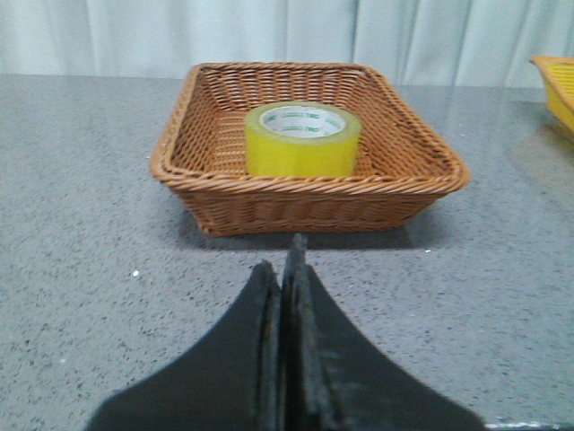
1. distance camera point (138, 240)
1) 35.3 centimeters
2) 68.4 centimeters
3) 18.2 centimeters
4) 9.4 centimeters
1) 35.3 centimeters
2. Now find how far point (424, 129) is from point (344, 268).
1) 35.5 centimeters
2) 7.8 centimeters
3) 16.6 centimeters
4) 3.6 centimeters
3) 16.6 centimeters
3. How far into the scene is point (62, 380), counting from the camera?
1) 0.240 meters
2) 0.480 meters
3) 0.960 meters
1) 0.240 meters
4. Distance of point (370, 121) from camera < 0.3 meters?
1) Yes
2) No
2) No
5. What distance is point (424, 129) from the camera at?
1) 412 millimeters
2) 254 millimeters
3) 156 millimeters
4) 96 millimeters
1) 412 millimeters
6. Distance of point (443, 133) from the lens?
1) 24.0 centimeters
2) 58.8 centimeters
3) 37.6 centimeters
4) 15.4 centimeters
2) 58.8 centimeters
